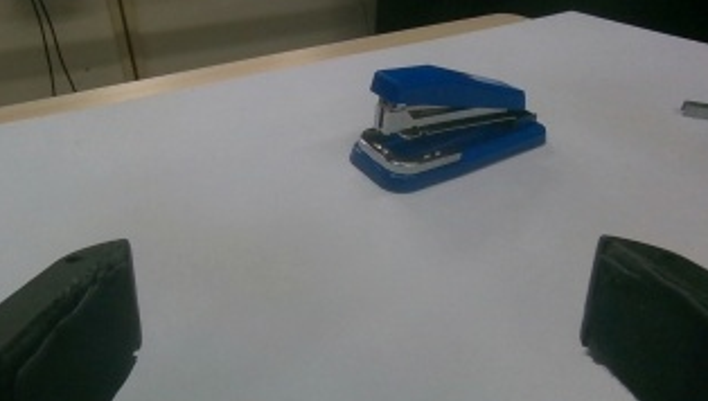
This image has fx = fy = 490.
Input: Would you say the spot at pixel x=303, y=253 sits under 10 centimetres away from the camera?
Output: no
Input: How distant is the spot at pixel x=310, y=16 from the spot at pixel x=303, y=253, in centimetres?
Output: 158.2
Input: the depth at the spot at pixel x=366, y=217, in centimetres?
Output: 27.0
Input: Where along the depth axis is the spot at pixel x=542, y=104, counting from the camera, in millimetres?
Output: 407
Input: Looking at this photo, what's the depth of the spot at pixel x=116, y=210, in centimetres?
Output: 26.3
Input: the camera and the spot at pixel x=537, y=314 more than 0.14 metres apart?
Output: yes
